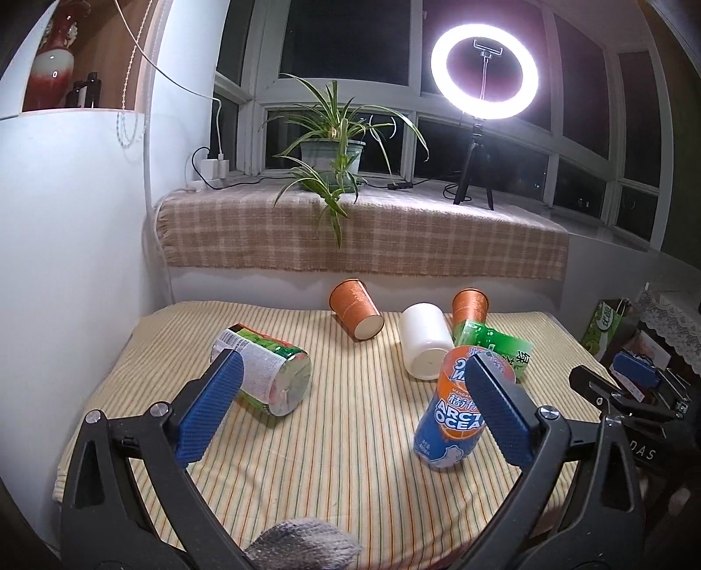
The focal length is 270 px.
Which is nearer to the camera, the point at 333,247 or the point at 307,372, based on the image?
the point at 307,372

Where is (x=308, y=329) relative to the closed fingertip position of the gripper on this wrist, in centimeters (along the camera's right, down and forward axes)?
(-7.0, 5.1, 30.3)

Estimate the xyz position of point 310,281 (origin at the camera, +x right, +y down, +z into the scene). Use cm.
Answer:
(-7.9, 0.8, 51.2)

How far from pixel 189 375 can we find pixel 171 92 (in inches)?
22.63

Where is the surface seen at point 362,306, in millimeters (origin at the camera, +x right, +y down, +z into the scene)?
(16, 43, 407)

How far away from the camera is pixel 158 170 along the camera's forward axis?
42.8cm

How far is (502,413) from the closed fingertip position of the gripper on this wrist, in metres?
0.078

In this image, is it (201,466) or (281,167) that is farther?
(281,167)

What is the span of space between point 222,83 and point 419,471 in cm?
104.1

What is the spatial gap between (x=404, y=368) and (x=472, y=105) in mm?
571

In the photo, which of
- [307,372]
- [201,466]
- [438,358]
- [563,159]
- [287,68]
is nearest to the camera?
[201,466]

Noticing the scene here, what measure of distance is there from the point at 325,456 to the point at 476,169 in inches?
24.02

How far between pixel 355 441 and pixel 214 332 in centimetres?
28.2

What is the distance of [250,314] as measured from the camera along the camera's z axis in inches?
18.10

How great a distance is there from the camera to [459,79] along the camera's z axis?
466mm

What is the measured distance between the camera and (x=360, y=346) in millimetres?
404

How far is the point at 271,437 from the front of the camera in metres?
0.246

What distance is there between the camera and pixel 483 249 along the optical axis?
50.1 cm

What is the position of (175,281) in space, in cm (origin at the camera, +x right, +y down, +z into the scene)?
(-38.1, 0.8, 49.3)

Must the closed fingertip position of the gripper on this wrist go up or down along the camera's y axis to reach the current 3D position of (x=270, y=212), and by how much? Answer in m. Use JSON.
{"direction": "up", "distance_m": 0.149}

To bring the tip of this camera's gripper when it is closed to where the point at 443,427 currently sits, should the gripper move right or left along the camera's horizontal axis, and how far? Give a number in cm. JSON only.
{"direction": "right", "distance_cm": 7.8}

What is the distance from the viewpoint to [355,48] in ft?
2.964

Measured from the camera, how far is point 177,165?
49.8 centimetres

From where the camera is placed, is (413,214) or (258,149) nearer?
(413,214)

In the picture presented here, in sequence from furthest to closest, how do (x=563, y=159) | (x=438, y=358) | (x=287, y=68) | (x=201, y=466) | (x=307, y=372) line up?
1. (x=563, y=159)
2. (x=287, y=68)
3. (x=438, y=358)
4. (x=307, y=372)
5. (x=201, y=466)

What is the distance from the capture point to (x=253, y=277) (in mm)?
502

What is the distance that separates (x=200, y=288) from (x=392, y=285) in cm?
39.9
